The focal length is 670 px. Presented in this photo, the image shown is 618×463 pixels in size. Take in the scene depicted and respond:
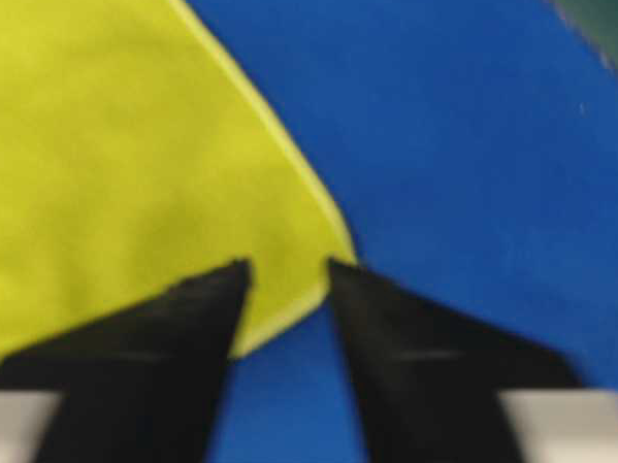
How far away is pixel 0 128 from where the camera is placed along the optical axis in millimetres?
286

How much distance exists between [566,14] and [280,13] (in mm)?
134

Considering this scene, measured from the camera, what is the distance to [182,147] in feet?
0.936

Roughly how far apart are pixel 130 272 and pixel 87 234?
25mm

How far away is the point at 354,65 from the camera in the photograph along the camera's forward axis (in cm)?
30.3

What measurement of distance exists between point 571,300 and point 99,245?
18.9 cm

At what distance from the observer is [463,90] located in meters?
0.298

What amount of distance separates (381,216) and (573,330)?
87 millimetres

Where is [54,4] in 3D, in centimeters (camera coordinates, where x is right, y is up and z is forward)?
(-11.8, 10.5, 31.1)

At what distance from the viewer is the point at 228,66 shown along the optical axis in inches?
11.83

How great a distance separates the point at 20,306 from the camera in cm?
26.0

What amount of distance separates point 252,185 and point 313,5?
9.8 cm

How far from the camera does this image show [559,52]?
1.005 feet

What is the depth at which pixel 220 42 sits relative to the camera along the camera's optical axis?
309 millimetres

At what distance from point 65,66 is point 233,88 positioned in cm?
7.6

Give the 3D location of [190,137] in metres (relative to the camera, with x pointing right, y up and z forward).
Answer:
(-0.051, 0.040, 0.287)

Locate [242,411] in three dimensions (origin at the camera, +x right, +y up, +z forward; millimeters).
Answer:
(-25, -69, 254)

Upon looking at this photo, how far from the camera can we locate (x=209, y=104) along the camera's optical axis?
0.293 meters
